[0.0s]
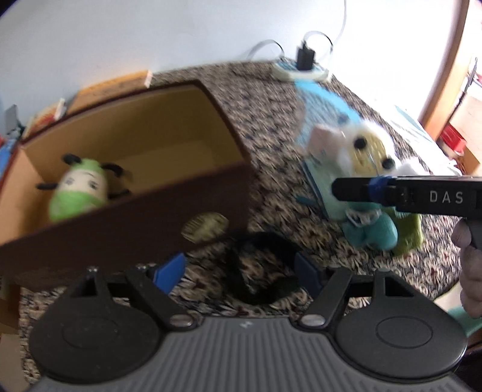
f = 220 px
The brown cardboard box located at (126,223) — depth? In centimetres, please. 16.0 cm
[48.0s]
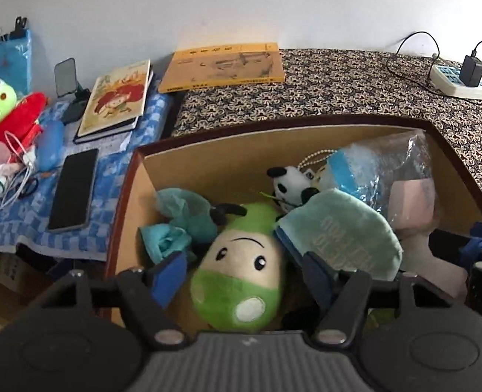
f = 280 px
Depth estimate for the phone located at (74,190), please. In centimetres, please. 38.5 cm
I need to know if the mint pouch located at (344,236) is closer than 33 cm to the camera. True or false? True
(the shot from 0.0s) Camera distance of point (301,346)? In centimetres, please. 4.9 cm
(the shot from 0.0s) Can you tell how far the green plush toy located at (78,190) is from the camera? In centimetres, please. 20.0 cm
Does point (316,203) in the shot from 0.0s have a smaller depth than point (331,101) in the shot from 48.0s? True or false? True
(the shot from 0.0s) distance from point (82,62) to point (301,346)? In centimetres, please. 82.3 cm
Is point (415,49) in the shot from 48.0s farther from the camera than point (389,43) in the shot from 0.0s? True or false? False
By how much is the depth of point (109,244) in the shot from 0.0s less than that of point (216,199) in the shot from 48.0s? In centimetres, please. 13.5 cm
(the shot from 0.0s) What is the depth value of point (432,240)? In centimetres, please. 26.4 cm
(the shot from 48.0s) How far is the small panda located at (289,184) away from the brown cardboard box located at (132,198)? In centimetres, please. 14.9 cm
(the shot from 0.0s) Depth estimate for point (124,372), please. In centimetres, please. 3.5 cm
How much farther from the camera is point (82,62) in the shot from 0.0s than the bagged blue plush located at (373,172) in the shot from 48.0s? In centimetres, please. 22.3 cm
